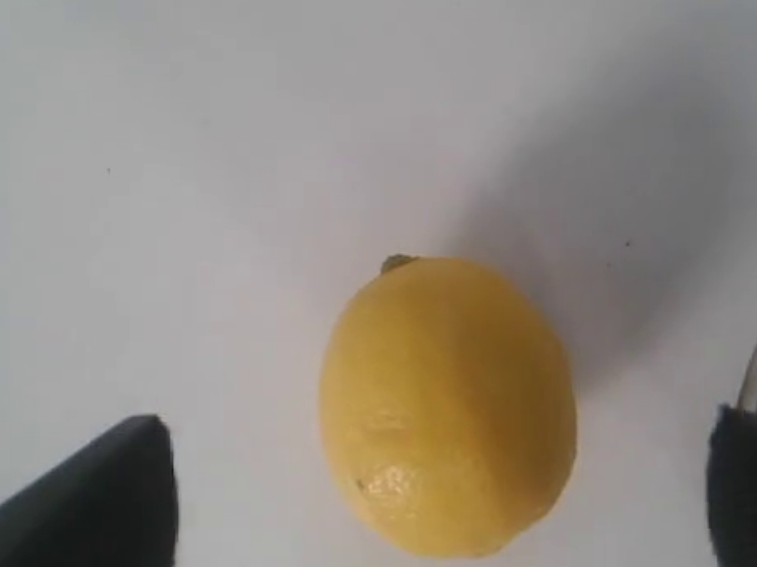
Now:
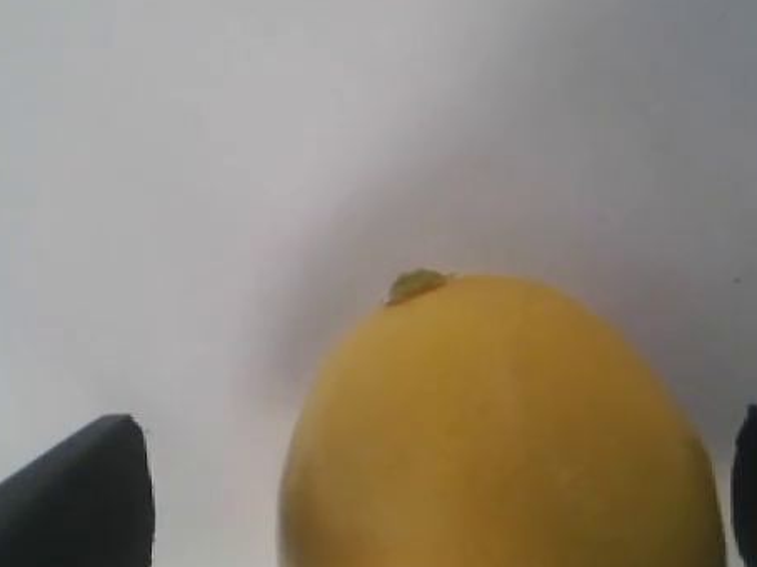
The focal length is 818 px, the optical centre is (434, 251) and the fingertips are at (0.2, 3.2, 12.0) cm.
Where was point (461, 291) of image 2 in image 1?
[421, 265]
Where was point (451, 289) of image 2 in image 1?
[415, 264]
